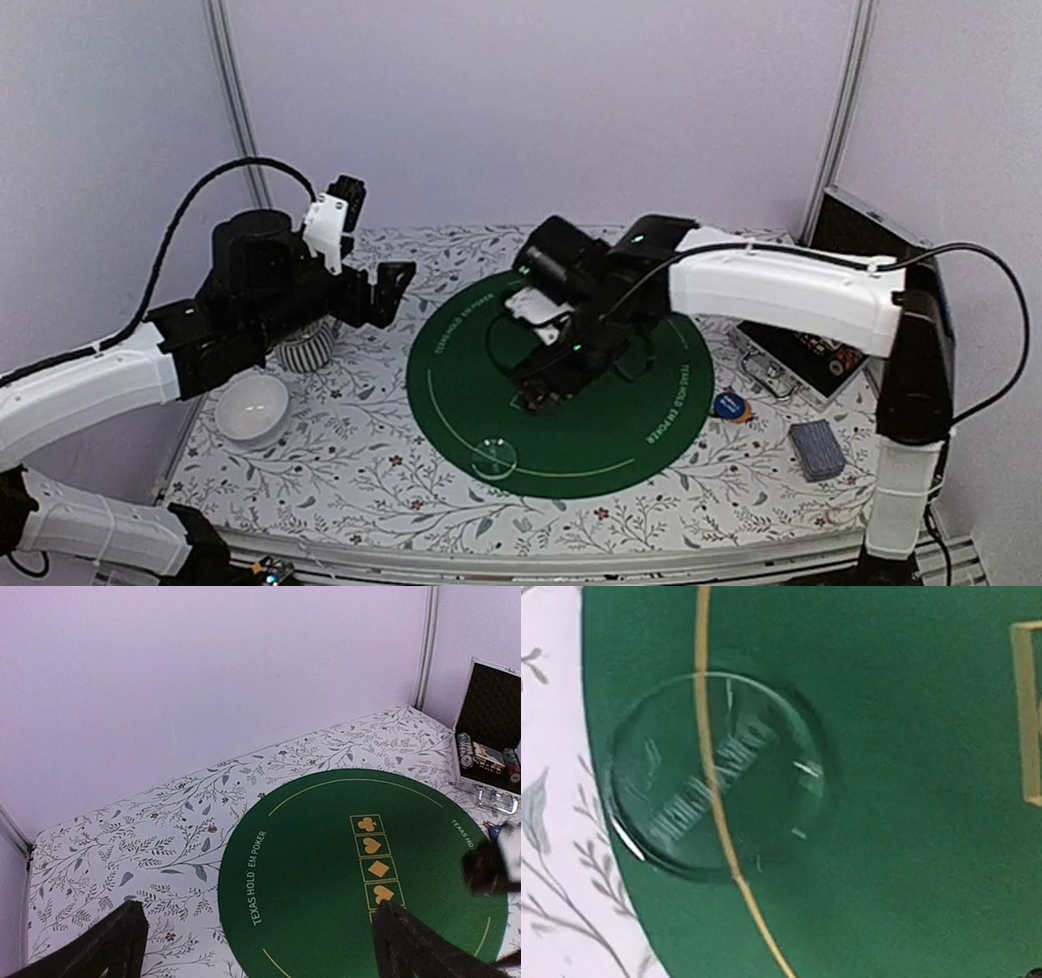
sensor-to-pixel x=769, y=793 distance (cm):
16.6
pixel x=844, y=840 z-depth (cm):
17.0
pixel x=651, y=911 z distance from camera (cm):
17.5
